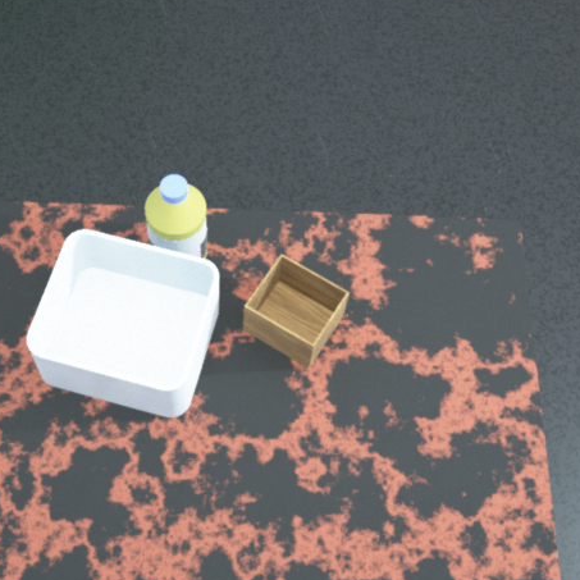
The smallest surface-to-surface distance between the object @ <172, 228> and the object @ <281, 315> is 8.8 centimetres.
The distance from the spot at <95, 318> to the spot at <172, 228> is 15.5 centimetres.
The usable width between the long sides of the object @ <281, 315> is 7.6 centimetres.
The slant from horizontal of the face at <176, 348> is 0°.
